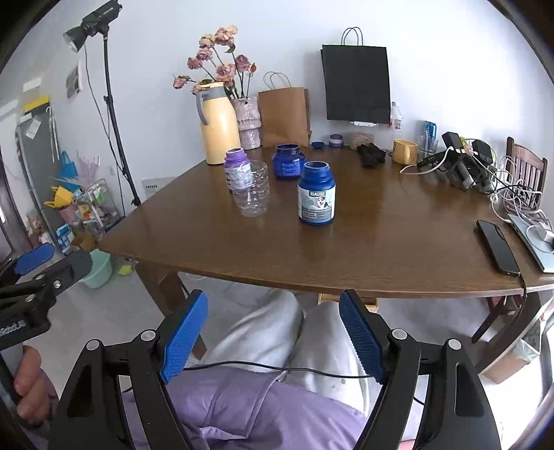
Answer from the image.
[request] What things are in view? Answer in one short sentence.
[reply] A table, jars, a clear glass, paper bags, flowers in a vase, a pitcher, a phone, a lamp on a stand and black gripper fingers are in view.
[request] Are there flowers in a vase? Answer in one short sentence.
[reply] Yes, there are pinkish flowers in a vase.
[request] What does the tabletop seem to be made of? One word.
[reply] Wood
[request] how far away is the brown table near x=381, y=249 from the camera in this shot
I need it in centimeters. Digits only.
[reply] 29.5
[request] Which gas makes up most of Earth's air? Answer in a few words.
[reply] Nitrogen gas
